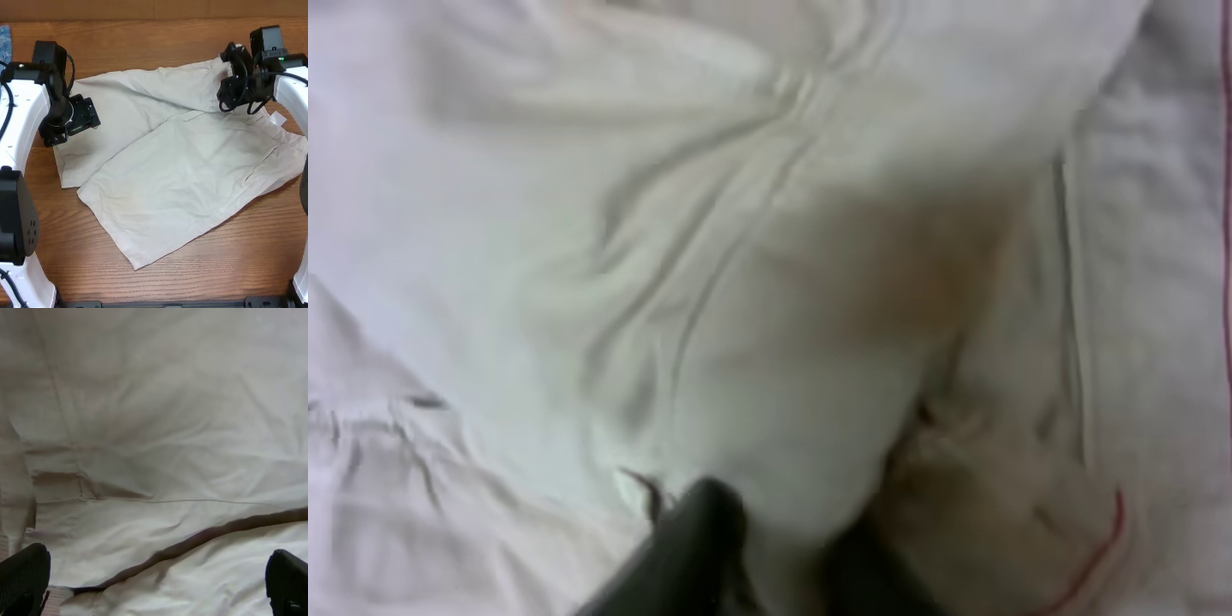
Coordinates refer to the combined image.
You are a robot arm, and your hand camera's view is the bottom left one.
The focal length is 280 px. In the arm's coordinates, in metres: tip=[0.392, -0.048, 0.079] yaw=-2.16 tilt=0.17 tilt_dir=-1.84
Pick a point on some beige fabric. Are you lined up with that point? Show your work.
Beige fabric: pixel (211, 433)
Going straight down, the gripper lands at: (136, 460)
Error right in the picture ≈ 0.046 m
Error up in the picture ≈ 0.016 m
Picture right, in the arm's axes = (cos(yaw), sin(yaw)) = (cos(-2.16), sin(-2.16)) = (-0.556, -0.831)
Picture up, in the arm's axes = (-sin(yaw), cos(yaw)) = (0.831, -0.556)
Move = error right × picture right + error up × picture up = 0.046 × (-0.556, -0.831) + 0.016 × (0.831, -0.556) = (-0.012, -0.047) m
Goal = tip + move = (0.392, -0.048) + (-0.012, -0.047) = (0.380, -0.095) m
Distance to move = √((-0.012)² + (-0.047)²) = 0.049 m
Lined up (within 0.02 m)? 0.049 ≥ 0.02, so no
